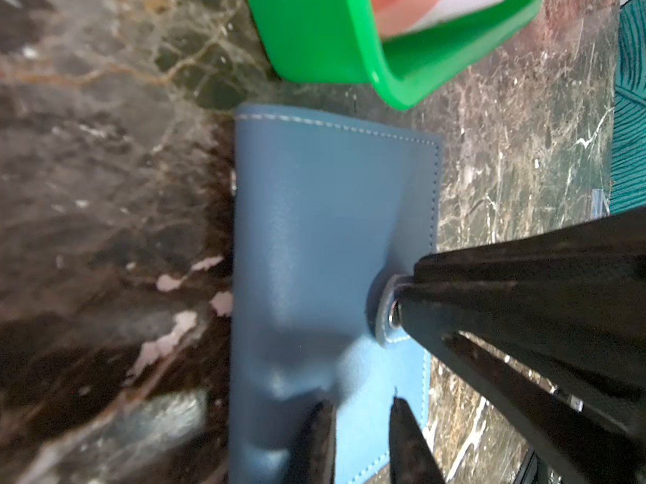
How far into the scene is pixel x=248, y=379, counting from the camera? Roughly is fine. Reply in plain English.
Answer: The z-distance from the camera to pixel x=248, y=379 is 3 inches.
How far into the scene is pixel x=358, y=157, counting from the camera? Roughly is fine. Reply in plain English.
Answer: The z-distance from the camera to pixel x=358, y=157 is 4 inches.
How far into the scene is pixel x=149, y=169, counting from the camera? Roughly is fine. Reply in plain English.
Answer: The z-distance from the camera to pixel x=149, y=169 is 3 inches.
